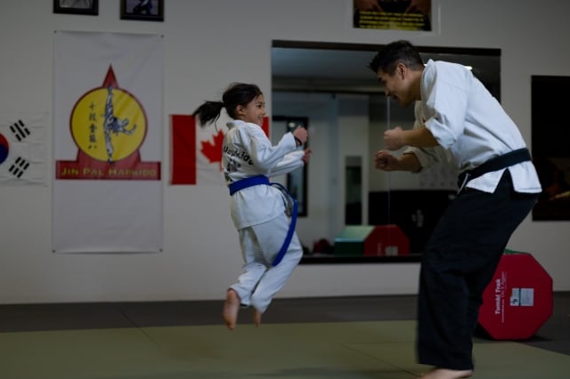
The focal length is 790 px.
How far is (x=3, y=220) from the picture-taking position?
6162mm

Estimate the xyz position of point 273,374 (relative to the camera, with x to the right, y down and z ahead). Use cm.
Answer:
(-5, 78, 331)

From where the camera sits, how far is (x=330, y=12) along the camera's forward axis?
6886 millimetres

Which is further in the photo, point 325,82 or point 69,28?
point 325,82

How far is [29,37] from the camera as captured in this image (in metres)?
6.26

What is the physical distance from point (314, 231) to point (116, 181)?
334 cm

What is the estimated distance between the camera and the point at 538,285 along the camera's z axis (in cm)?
444

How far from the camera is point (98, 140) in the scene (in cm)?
638

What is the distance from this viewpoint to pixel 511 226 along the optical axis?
3.06m

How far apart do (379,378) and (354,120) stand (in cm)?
613

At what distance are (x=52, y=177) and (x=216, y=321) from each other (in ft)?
6.63

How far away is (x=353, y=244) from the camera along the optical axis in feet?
24.7

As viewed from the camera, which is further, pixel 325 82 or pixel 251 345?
pixel 325 82

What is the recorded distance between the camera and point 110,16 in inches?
253

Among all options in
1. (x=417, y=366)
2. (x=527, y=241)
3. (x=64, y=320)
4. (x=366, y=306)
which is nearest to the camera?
(x=417, y=366)

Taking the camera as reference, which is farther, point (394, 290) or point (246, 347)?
point (394, 290)

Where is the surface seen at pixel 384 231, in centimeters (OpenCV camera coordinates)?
(95, 41, 761)

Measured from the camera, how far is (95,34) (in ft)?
21.0

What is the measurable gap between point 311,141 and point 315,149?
116 mm

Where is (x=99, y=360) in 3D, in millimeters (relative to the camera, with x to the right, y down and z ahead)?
(-864, 798, 3660)

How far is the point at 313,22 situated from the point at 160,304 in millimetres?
2714

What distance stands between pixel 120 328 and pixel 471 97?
273 centimetres

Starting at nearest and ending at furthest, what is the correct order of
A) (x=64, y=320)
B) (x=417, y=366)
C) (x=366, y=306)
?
(x=417, y=366), (x=64, y=320), (x=366, y=306)
